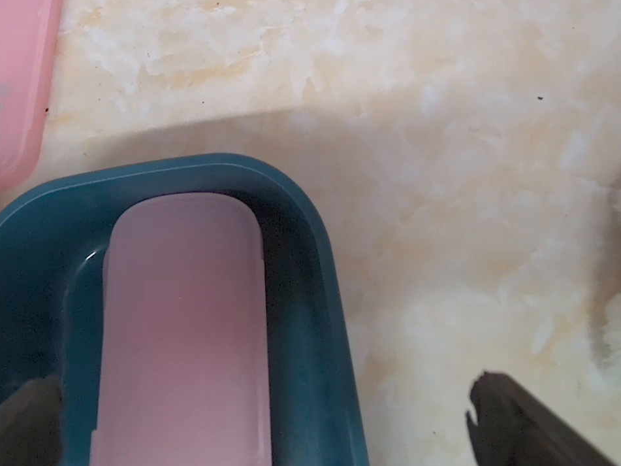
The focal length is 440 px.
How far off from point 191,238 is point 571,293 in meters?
0.202

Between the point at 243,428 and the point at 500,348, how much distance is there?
0.138 m

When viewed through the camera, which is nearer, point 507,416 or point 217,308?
point 507,416

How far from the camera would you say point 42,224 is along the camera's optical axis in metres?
0.208

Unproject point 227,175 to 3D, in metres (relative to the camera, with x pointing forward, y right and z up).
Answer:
(0.204, -0.040, 0.026)

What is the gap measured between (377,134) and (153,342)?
0.168 meters

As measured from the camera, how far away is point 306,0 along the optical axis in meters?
0.287

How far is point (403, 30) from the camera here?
284 mm

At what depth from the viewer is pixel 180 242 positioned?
8.53 inches

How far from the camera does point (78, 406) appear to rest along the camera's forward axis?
0.237 metres

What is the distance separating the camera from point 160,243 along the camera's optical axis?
21.6 centimetres

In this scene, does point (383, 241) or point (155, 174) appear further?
point (383, 241)

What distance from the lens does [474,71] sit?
11.01 inches

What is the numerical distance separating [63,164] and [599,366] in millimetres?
321

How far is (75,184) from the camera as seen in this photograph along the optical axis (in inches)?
7.69

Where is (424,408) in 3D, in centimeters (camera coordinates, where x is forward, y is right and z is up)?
(24.6, 5.5, -8.1)

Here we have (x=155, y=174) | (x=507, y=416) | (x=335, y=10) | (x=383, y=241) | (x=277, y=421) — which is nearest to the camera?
(x=507, y=416)

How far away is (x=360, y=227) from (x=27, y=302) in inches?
7.30

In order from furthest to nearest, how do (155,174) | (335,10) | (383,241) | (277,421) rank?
(335,10) → (383,241) → (277,421) → (155,174)

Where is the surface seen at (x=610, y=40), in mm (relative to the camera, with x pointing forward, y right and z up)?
(286, 186, 114)

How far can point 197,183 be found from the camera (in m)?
0.211

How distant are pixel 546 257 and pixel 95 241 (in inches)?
9.92

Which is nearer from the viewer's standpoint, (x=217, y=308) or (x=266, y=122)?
(x=217, y=308)
